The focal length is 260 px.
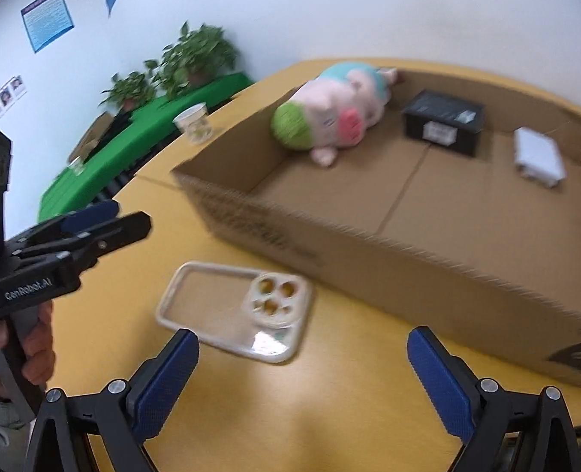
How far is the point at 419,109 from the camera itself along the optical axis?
0.275 m

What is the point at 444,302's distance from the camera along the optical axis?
0.122m

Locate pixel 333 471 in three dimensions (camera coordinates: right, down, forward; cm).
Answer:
(2.5, 14.8, 11.5)

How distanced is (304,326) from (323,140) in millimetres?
214

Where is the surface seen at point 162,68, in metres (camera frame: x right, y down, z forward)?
(-0.632, -0.828, 0.991)

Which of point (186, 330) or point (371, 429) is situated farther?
point (371, 429)

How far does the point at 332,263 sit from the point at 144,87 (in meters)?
2.156

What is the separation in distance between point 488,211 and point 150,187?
53.5 centimetres

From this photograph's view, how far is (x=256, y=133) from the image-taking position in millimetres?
300

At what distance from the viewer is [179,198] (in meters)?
0.382

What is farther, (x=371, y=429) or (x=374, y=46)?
(x=374, y=46)

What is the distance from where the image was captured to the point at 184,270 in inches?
10.53

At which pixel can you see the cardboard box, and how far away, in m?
[388,256], 0.124 m

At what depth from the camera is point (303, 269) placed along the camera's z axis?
208 mm

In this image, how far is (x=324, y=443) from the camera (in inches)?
5.14

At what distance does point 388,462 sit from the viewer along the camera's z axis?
10.9 cm

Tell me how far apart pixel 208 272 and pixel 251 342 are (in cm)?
9.6

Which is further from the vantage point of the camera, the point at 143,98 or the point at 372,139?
the point at 143,98
